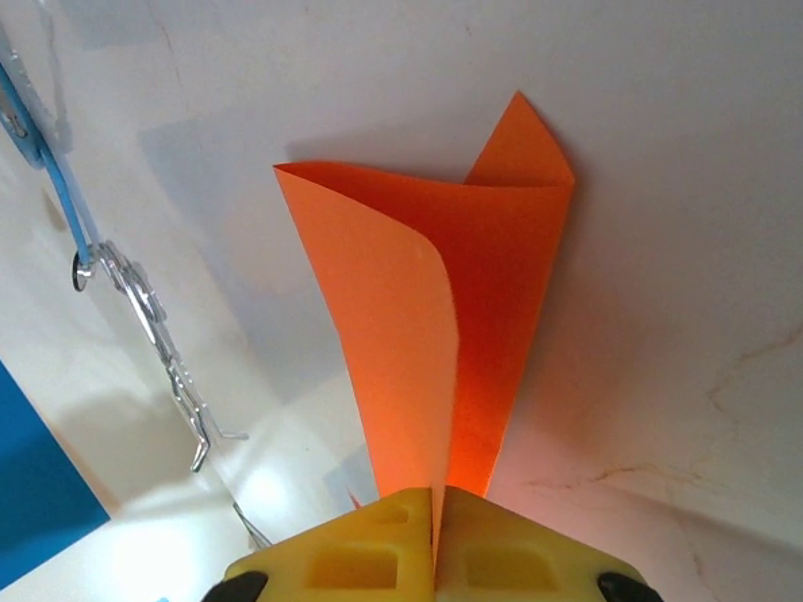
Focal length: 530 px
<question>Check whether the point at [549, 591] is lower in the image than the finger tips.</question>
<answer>yes</answer>
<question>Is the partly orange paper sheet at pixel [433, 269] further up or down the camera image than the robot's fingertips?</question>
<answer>up</answer>
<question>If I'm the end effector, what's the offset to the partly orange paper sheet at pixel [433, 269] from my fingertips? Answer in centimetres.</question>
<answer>left: 0.0, then up: 3.8, then forward: 2.1</answer>
